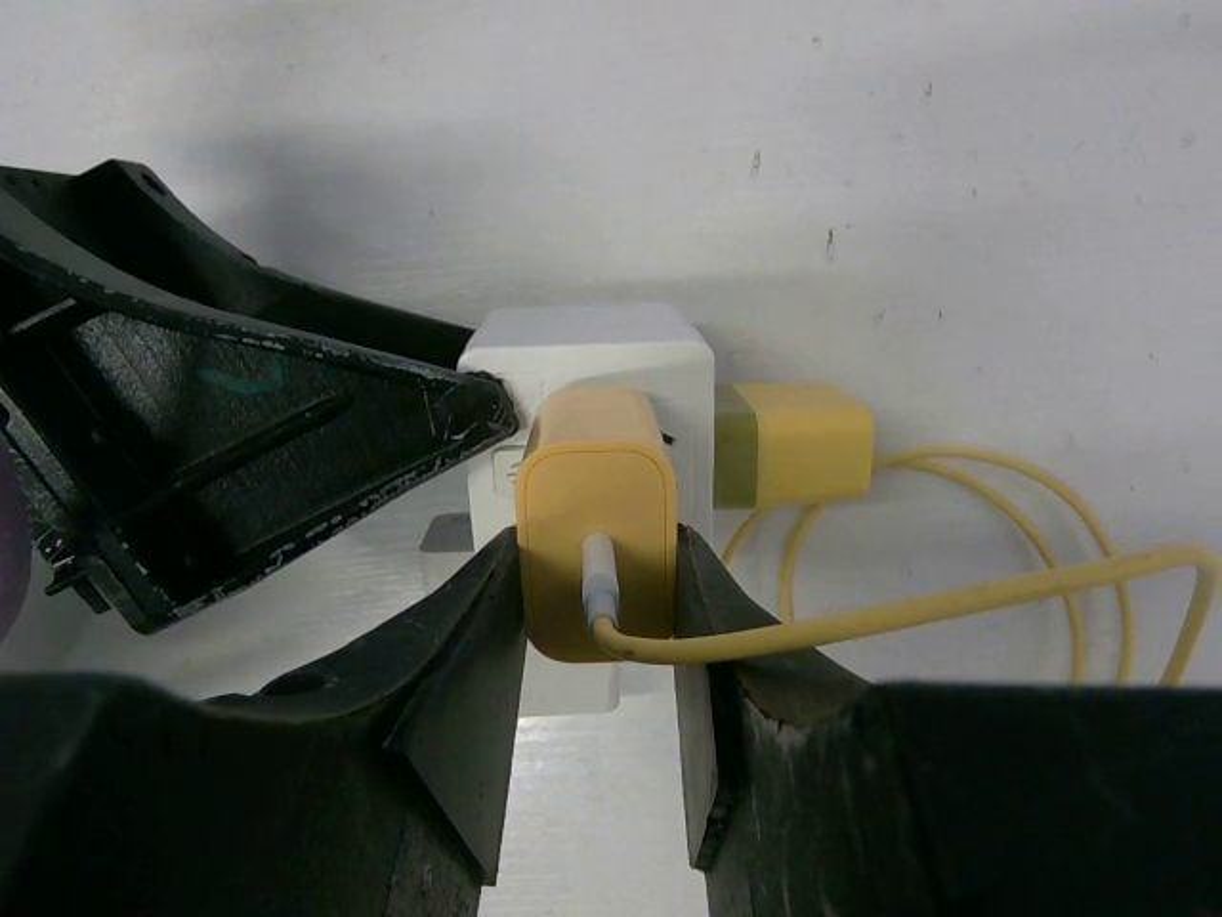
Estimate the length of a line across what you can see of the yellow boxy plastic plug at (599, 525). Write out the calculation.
Actual size ≈ 2.8 cm
Endpoints: (518, 525), (676, 525)
Apparent size = 676 - 518 = 158 px
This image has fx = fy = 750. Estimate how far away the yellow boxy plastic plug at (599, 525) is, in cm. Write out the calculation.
Distance from the camera = focal length · actual size / apparent size = 750 · 2.8 / 158 = 13.3 cm
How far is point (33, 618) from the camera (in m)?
0.253
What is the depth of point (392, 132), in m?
0.249
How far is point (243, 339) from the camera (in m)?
0.146
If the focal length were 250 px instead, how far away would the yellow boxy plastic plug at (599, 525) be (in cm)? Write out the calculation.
Distance from the camera = focal length · actual size / apparent size = 250 · 2.8 / 158 = 4.4 cm
